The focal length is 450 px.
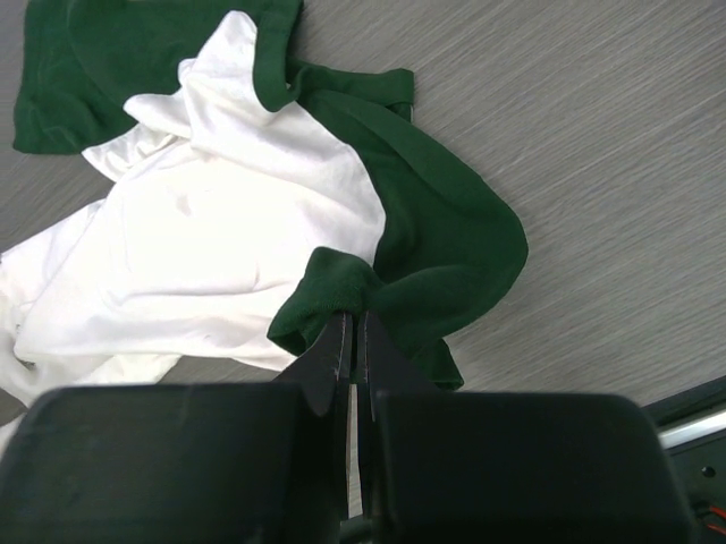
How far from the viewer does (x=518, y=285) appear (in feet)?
1.016

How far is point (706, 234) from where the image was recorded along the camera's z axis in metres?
0.271

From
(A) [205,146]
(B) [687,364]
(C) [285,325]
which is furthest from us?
(A) [205,146]

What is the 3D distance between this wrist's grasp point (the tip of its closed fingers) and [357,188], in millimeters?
197

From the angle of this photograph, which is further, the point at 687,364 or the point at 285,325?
the point at 687,364

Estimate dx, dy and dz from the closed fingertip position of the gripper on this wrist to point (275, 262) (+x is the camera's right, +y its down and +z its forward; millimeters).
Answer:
(-73, -26, 227)

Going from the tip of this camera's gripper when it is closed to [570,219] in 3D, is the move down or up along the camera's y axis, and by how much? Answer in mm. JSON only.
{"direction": "up", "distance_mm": 53}

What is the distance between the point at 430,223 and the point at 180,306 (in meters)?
0.238

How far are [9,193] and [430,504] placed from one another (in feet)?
2.154

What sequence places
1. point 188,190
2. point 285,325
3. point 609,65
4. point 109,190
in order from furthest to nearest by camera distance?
point 109,190
point 188,190
point 609,65
point 285,325

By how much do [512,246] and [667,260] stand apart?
95mm

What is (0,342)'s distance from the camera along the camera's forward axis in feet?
1.666

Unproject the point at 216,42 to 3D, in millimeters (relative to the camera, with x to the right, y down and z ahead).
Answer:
(-118, -181, 349)

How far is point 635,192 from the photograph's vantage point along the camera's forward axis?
285 millimetres

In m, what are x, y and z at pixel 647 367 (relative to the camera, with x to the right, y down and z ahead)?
(0.180, 0.061, 0.280)

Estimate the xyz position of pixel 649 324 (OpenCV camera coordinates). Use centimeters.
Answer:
(18.1, 3.4, 28.0)

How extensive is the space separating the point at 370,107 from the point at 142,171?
226mm

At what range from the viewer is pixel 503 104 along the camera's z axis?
0.318 m

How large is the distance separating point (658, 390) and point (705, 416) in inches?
1.07

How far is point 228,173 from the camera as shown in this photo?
0.388m

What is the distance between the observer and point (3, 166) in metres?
0.525

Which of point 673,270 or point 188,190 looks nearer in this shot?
point 673,270

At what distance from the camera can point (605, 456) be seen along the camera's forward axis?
1.24 inches

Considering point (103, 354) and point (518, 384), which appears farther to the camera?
point (103, 354)

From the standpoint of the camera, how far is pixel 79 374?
46.2 cm

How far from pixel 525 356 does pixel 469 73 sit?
0.210 m

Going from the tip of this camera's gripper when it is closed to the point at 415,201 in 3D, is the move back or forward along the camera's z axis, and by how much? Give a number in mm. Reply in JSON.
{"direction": "forward", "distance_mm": 177}
